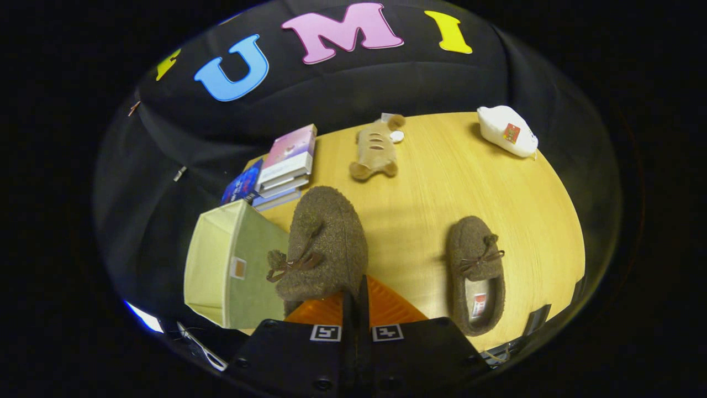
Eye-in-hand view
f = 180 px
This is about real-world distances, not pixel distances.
The distance of the point at 487,204 from the point at 276,230 is about 0.465 m.
Along the optical axis, the point at 249,155 lies beyond the point at 276,230 by 0.429 m.
When the point at 390,301 and the open box at 221,265 are compared by distance to the camera, the closer is the point at 390,301.
From the viewpoint of this photo, the point at 441,321 is 0.063 m away.
The depth at the point at 487,204 is 0.314 m.
Between the point at 338,161 and the point at 480,193, the more distant from the lens is the point at 338,161.
The segment joining the point at 480,193 and the open box at 221,265 has a length of 0.679 m.
